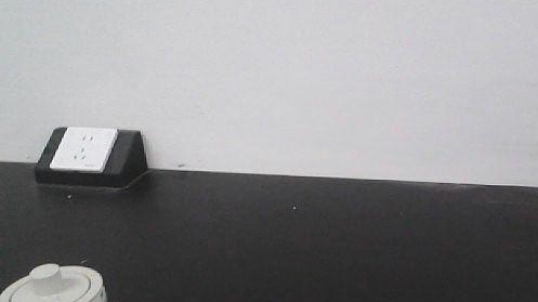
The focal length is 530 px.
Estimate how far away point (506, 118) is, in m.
0.83
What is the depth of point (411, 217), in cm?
76.3
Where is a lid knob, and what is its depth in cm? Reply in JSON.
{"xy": [47, 277], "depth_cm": 43.4}
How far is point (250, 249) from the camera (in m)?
0.67
